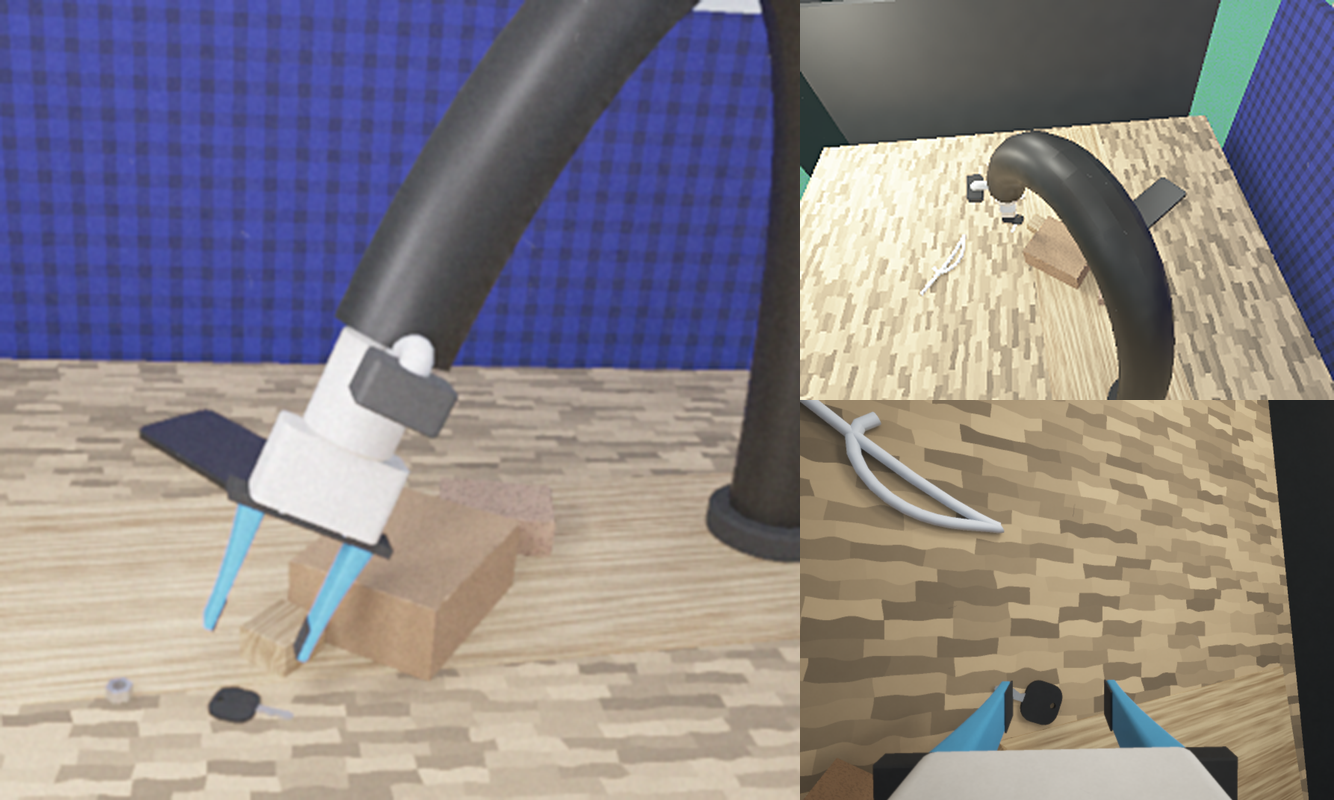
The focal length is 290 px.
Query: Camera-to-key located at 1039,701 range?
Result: Depth: 188 millimeters.
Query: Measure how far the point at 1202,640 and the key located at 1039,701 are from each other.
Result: About 159 millimeters apart.
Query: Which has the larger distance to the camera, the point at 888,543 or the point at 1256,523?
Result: The point at 1256,523, by depth.
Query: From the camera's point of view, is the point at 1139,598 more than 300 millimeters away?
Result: No
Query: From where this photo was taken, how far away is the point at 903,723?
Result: It's 159 millimeters away.
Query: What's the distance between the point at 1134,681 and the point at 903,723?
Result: Close to 156 millimeters.
